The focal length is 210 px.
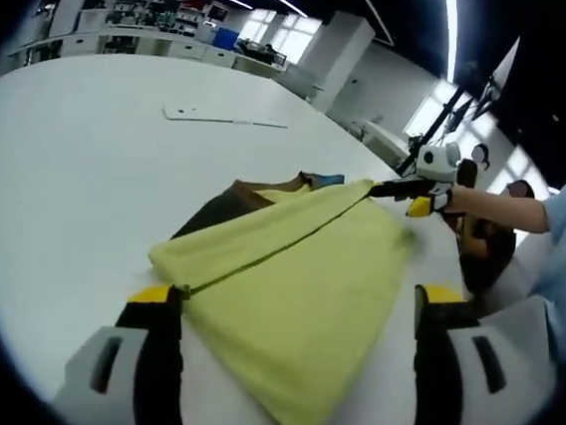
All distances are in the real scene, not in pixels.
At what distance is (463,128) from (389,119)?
1732 mm

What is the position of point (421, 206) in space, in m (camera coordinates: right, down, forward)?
(0.192, -0.006, 0.247)

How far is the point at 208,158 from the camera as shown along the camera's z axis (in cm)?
25.4

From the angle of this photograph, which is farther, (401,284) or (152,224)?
(401,284)

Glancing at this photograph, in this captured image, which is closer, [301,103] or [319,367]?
[319,367]

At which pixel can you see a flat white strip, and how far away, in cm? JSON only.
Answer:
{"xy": [221, 118], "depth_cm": 35.0}

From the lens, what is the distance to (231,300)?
0.135 m

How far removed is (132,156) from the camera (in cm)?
19.2

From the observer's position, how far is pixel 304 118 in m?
0.608

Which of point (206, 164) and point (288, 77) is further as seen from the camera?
point (288, 77)

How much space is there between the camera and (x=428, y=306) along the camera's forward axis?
7.4cm

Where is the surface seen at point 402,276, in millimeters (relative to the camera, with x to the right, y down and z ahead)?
(170, 96, 257)

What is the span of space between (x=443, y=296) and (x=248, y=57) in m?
2.877

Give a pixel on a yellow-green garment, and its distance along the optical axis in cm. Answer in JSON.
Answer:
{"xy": [296, 274], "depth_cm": 18.0}

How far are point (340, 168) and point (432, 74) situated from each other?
15.803 feet

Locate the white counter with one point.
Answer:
(67, 165)

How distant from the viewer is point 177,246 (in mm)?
138

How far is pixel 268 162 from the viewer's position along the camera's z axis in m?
0.314

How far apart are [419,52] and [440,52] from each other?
72.7cm

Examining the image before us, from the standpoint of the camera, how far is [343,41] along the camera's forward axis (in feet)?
9.468
